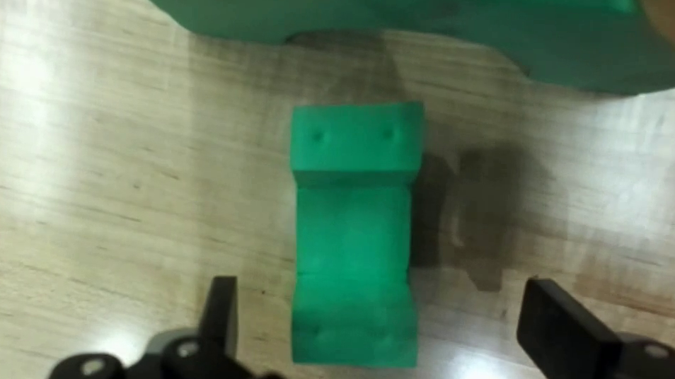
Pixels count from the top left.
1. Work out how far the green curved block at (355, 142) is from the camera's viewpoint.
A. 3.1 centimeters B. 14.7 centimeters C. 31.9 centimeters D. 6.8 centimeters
B.
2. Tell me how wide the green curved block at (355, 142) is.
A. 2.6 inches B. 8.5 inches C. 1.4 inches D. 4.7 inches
C.
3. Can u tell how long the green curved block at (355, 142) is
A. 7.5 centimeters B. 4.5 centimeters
A.
